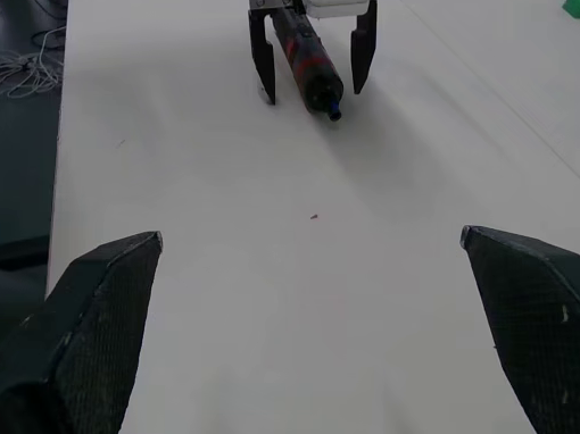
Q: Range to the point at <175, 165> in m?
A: 0.317 metres.
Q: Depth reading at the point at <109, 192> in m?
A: 0.297 metres.
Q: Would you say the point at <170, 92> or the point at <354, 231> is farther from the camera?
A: The point at <170, 92>.
